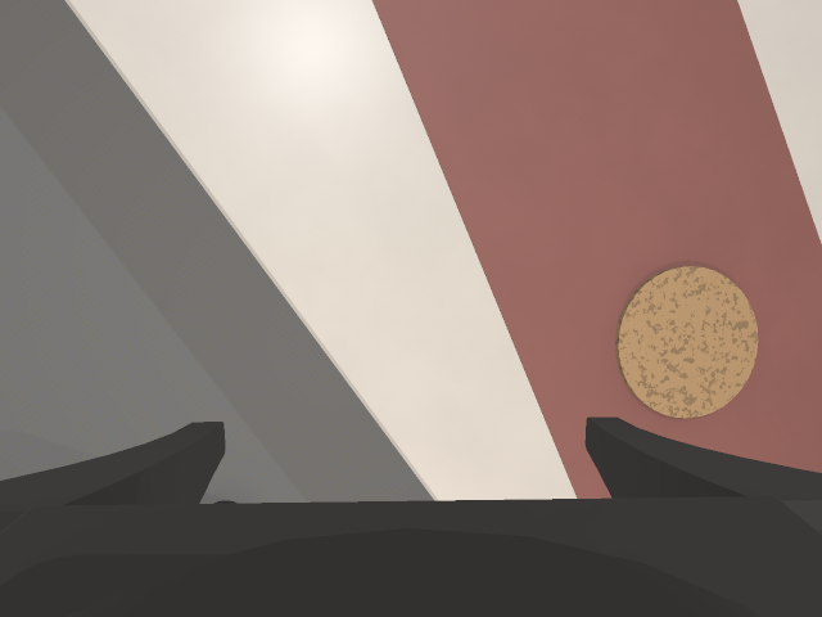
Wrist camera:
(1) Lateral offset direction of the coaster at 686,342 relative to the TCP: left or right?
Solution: Hmm, right.
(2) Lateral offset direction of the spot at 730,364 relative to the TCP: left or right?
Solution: Hmm, right.
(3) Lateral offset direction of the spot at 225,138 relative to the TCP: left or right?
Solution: Hmm, left.
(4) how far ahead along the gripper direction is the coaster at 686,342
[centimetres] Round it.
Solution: 21 cm.
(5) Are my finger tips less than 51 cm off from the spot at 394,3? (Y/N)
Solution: Y
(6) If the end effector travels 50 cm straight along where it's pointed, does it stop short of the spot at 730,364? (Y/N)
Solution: N
